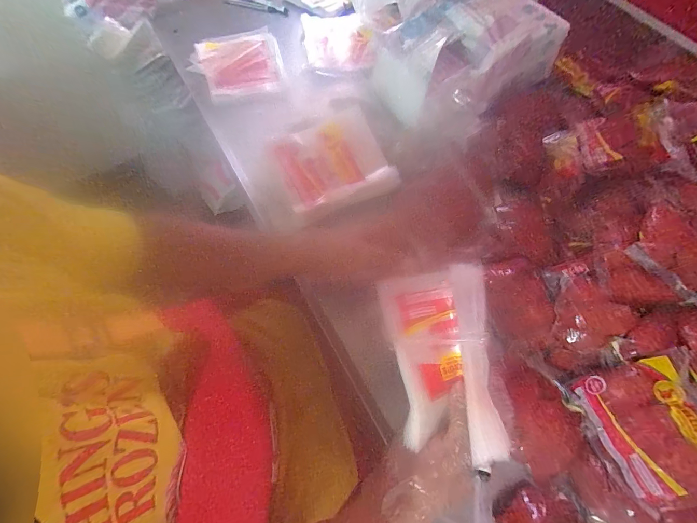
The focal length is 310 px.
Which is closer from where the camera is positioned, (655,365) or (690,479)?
(690,479)

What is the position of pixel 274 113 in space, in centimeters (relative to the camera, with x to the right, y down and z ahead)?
(-15.6, -30.9, 65.4)

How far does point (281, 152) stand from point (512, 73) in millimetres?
447

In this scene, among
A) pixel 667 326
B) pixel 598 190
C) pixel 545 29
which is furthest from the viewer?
pixel 545 29

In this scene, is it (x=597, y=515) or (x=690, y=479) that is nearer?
(x=690, y=479)

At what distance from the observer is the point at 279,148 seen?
52.6cm

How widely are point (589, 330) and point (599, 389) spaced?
7.1 cm

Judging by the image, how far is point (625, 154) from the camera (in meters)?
0.44

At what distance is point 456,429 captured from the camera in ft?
1.04

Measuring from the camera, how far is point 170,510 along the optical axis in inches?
9.77

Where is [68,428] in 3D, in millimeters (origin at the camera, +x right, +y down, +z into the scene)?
(-186, 111, 207)

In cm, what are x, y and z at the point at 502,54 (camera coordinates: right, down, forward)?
(27.0, -36.4, 54.7)

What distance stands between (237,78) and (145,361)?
57.1cm

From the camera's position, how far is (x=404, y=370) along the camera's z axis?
1.046 feet

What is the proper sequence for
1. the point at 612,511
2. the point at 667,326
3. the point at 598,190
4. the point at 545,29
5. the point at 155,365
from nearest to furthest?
the point at 155,365 → the point at 612,511 → the point at 667,326 → the point at 598,190 → the point at 545,29

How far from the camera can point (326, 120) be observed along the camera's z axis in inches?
20.69

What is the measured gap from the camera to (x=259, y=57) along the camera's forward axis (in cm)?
62.7

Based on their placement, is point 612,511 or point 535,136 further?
point 535,136

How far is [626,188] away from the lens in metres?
0.43

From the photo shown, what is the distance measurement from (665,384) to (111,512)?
52.7 cm

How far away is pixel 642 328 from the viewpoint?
1.236 ft

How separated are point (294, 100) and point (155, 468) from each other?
64.5 centimetres

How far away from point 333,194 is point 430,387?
1.036ft
